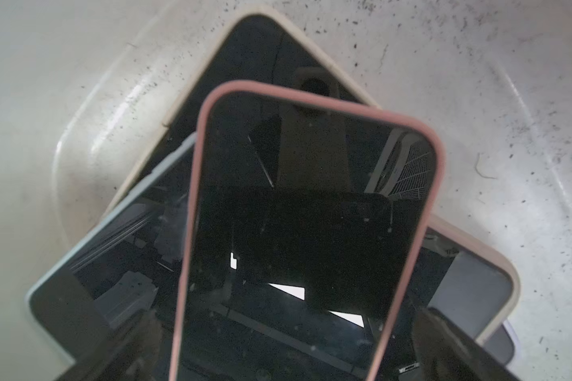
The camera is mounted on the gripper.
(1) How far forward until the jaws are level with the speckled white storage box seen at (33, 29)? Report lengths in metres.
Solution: 0.099 m more.
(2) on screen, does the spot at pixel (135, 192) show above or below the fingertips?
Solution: The spot at pixel (135, 192) appears above the fingertips in the 2D image.
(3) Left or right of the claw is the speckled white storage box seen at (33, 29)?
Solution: Should be left.
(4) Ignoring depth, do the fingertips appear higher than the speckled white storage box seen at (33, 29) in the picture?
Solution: No.
